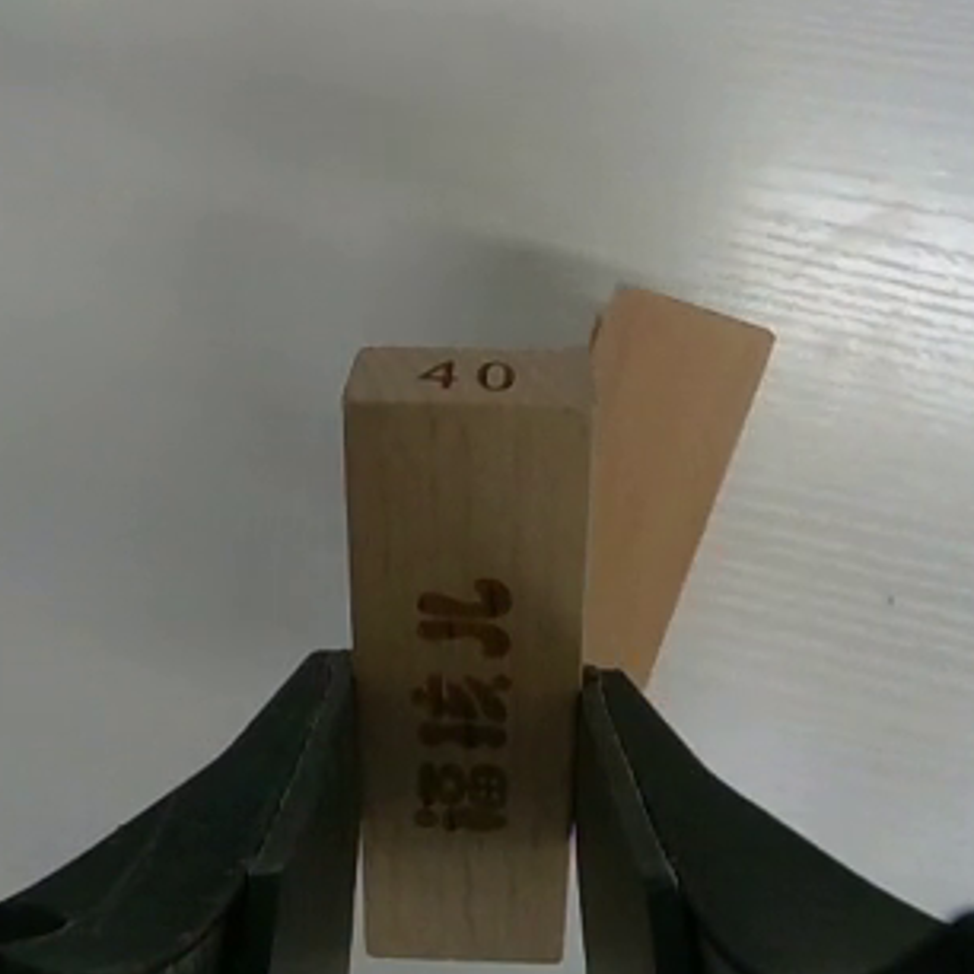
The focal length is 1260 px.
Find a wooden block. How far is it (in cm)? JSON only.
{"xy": [466, 437], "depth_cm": 12.1}
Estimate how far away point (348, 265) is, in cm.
27.5
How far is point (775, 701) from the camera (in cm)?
28.4
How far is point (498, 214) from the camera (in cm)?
26.9
